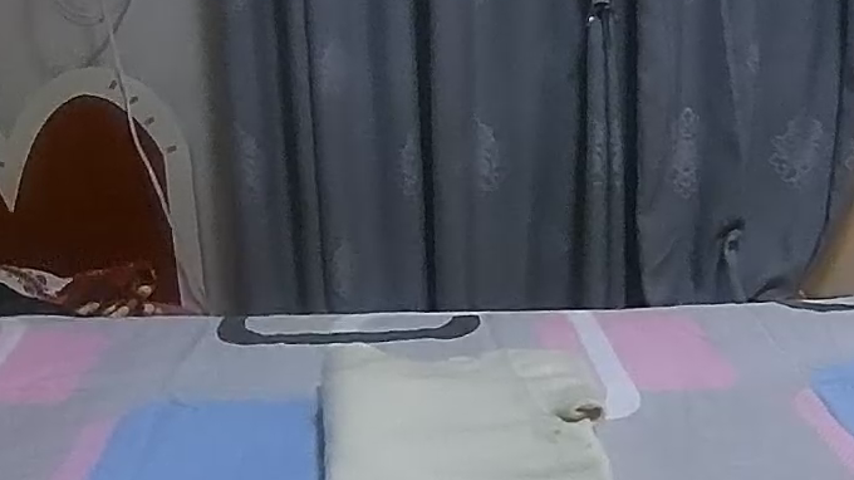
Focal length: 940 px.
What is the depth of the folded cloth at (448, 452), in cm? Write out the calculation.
Physical size ≈ 17.7 cm
Edge pixels: (320, 466), (597, 436)
Size in the image = √((597 - 320)² + (466 - 436)²) = 279 px
Distance = focal length × physical size / size in the image = 940 × 17.7 / 279 = 59.6 cm
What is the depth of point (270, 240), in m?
1.68
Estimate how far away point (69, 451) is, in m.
0.64
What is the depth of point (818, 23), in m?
1.57
